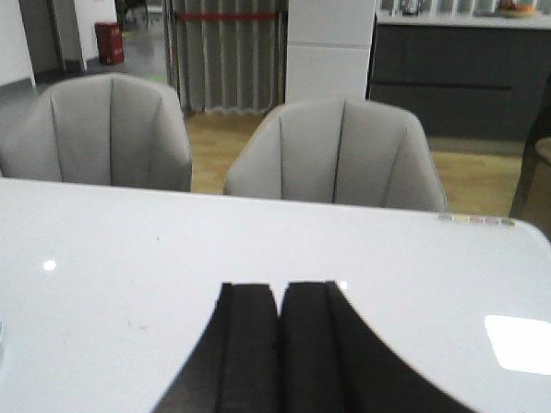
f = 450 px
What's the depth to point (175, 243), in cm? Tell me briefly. Close to 77 cm.
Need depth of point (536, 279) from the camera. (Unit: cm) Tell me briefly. Maybe 72 cm.
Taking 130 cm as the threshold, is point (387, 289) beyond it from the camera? No.
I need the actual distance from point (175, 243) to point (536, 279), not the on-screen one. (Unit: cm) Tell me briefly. About 58 cm.
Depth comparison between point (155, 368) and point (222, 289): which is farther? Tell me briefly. point (155, 368)
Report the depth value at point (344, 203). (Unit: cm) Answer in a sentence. It's roughly 106 cm from the lens.
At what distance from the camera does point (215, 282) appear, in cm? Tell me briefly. About 68 cm from the camera.
